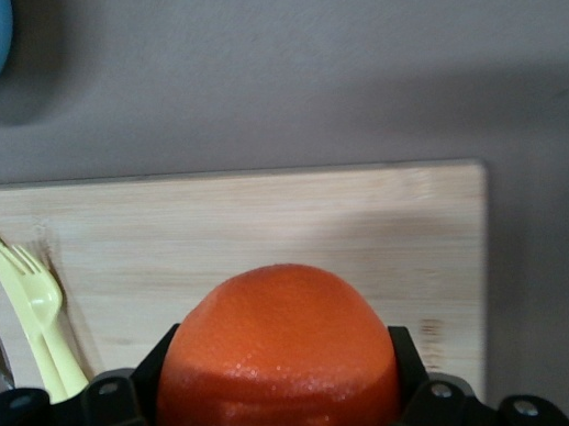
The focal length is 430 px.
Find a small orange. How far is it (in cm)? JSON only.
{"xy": [274, 361], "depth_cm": 10.8}
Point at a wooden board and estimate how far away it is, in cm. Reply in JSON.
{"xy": [292, 234], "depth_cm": 23.1}
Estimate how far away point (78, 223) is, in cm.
25.7
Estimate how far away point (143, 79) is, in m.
0.236
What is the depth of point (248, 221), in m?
0.234
